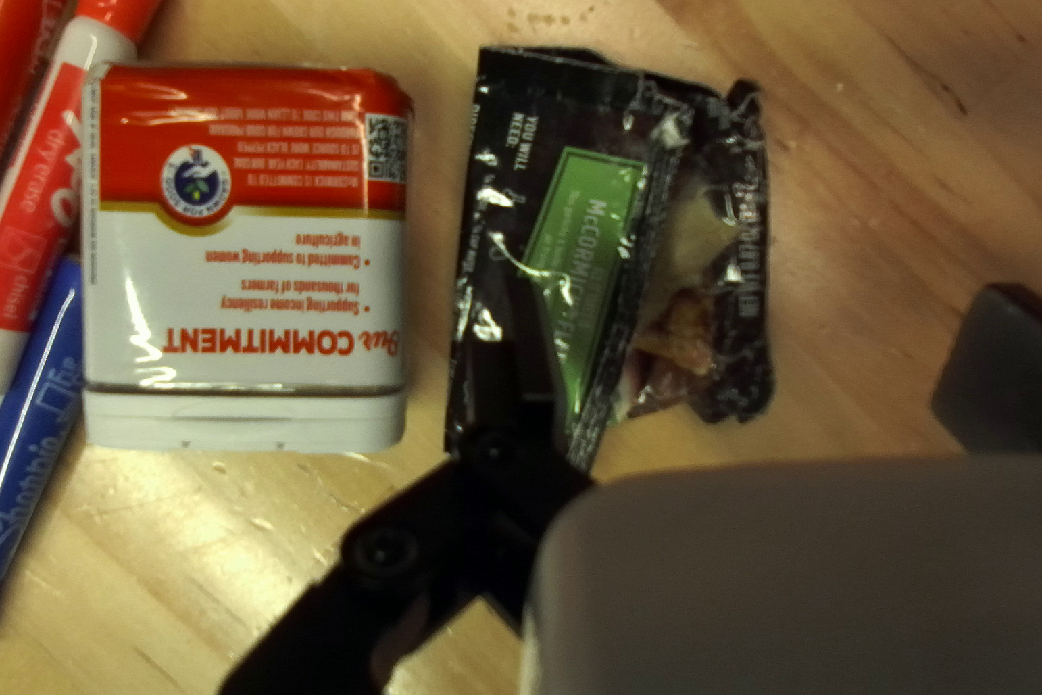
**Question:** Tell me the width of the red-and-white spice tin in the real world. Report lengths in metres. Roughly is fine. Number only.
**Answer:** 0.07

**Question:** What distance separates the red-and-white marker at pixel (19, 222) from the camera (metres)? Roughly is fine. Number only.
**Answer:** 0.17

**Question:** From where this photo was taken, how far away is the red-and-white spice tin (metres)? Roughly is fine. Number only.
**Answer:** 0.15

